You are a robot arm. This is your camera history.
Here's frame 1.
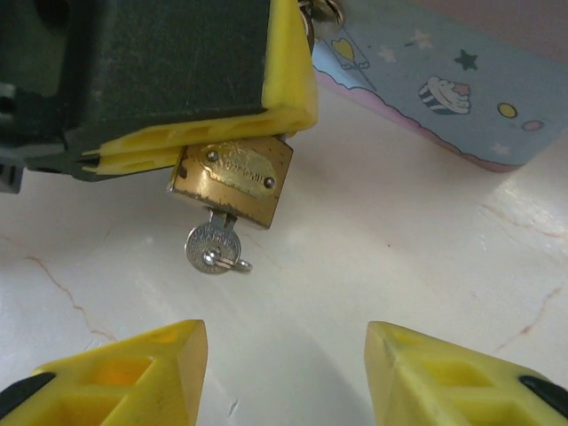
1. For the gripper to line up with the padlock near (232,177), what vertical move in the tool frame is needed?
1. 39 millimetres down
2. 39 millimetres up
2
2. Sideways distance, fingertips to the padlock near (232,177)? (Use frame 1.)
15 millimetres left
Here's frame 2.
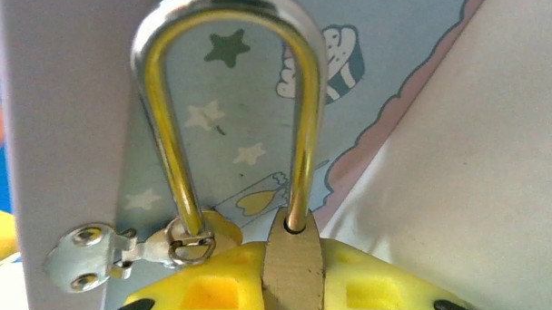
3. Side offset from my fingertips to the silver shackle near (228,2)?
9 millimetres left
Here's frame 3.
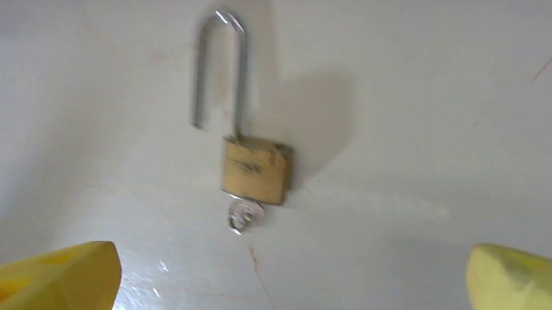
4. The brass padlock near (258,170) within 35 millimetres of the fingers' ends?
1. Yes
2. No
2
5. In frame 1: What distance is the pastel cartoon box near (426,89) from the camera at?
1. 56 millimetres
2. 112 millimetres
2
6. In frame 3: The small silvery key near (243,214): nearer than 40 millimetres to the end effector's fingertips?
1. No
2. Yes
1
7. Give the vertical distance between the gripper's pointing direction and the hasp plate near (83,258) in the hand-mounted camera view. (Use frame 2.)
13 millimetres up
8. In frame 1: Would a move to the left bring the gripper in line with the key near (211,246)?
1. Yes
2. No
1
